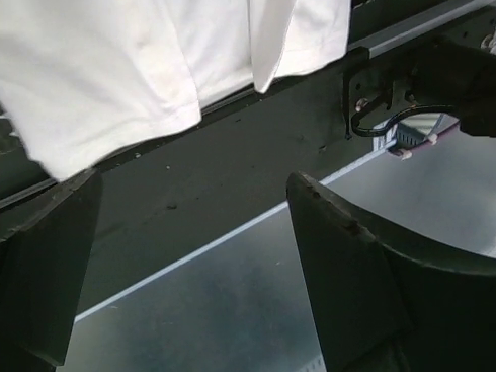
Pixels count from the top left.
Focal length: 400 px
How far would the fingers have to move in a straight line to touch the white cloth at (x=112, y=9)?
Answer:
Looks like 5.3 in.
